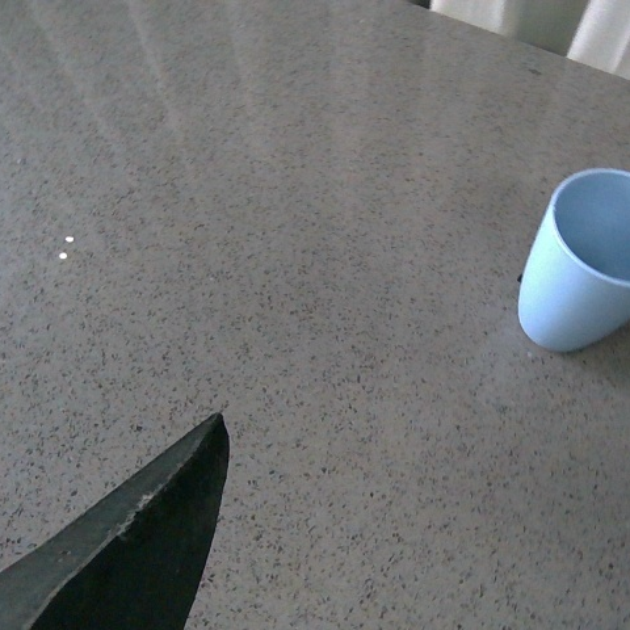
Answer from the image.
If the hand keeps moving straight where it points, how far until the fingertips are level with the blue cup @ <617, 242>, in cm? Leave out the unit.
22.5

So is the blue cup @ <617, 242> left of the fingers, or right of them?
right

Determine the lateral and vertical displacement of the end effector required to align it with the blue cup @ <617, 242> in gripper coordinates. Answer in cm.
12.9 right and 4.8 down

